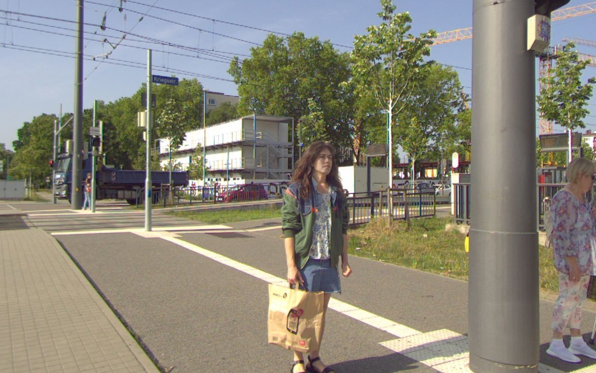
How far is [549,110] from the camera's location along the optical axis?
59.7 ft

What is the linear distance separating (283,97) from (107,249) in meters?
54.0

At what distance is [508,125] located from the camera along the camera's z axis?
3.44m

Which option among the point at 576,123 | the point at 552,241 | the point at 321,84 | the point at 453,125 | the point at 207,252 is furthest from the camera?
the point at 321,84

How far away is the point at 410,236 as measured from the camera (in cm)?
1120

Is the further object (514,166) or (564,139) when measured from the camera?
(564,139)

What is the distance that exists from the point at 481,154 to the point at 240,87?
2434 inches

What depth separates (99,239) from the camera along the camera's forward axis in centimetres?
959

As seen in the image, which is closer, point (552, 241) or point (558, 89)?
point (552, 241)

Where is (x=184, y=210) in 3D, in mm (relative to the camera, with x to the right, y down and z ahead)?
(-5016, 1006, 20212)

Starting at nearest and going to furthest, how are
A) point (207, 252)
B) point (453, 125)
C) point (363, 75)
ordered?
point (207, 252), point (363, 75), point (453, 125)

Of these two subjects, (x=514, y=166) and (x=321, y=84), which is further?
(x=321, y=84)

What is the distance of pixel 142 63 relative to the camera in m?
11.6

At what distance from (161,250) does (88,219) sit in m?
8.09

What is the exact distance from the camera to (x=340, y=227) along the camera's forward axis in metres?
3.49

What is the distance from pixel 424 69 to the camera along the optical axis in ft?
37.8

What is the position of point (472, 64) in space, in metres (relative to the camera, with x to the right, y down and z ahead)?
(1.33, -0.90, 3.57)

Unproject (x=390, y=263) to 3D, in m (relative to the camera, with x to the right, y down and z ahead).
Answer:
(1.68, 1.34, 8.59)

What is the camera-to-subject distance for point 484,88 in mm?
3483

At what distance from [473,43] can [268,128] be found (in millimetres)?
49306

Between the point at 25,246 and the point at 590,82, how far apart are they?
776 inches

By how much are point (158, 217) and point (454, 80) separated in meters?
55.6

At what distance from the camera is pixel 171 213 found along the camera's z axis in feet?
60.5
